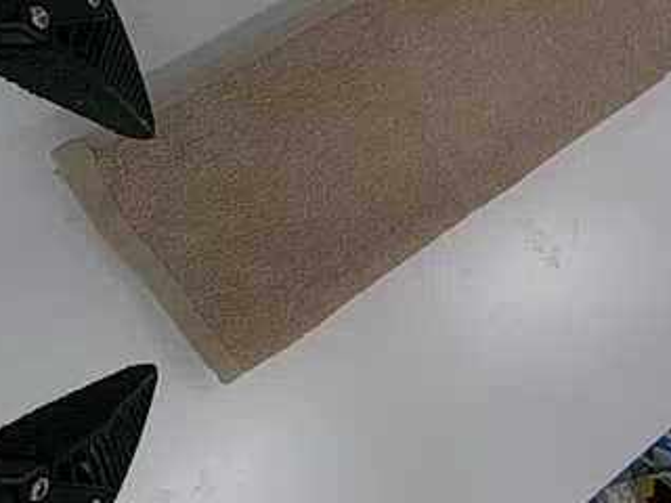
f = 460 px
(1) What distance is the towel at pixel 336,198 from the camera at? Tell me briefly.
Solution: From the viewpoint of this photo, the towel at pixel 336,198 is 10.3 inches away.
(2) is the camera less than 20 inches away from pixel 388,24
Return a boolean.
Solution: True
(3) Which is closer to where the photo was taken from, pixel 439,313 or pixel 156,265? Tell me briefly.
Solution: Between pixel 439,313 and pixel 156,265, the one closer to the camera is pixel 156,265.
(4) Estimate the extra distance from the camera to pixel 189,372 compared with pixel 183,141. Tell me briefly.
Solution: Along the optical axis, pixel 189,372 is offset behind pixel 183,141 by 2.2 inches.
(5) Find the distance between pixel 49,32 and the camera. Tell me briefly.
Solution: Seen from the camera, pixel 49,32 lies at a depth of 4.7 inches.
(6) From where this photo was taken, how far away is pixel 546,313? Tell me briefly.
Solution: Pixel 546,313 sits 15.1 inches from the camera.
